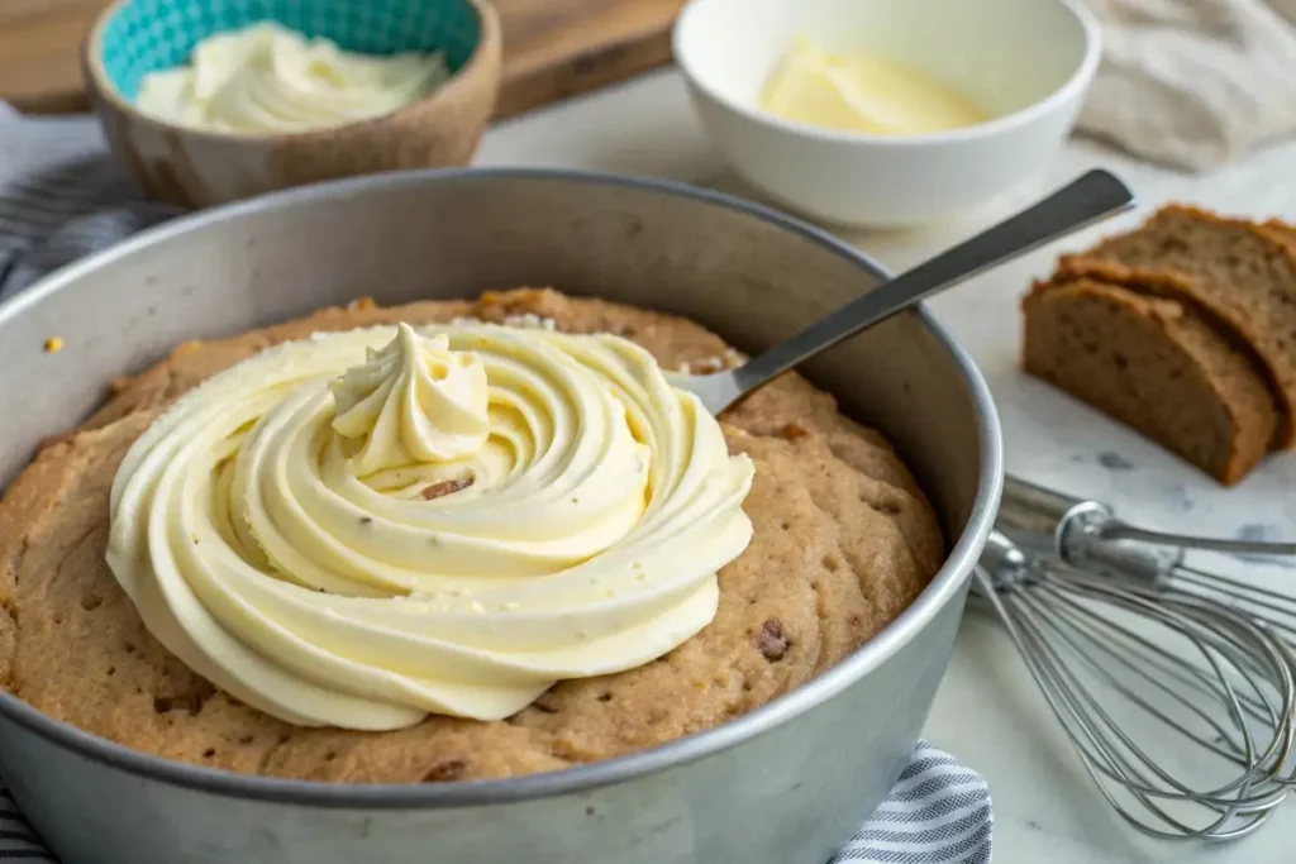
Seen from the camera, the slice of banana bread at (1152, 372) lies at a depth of 546 mm.
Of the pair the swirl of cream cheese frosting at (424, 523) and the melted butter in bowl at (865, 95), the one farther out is the melted butter in bowl.
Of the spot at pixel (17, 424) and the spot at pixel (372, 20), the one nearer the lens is the spot at pixel (17, 424).
